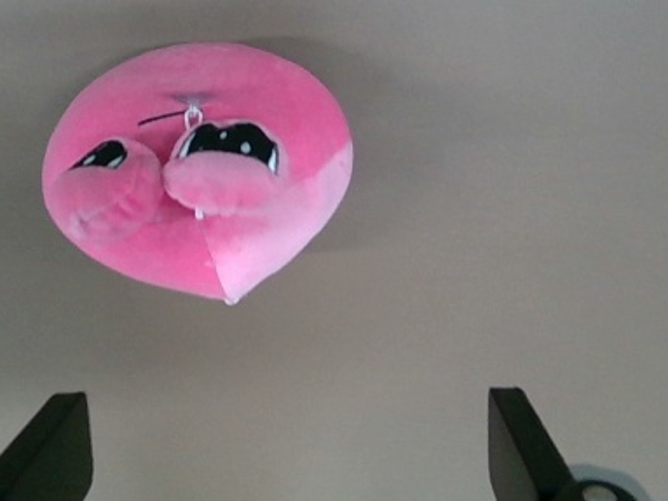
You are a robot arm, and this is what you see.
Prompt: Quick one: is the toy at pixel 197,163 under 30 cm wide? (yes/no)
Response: Yes.

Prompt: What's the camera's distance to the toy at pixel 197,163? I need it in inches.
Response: 12.3 in.

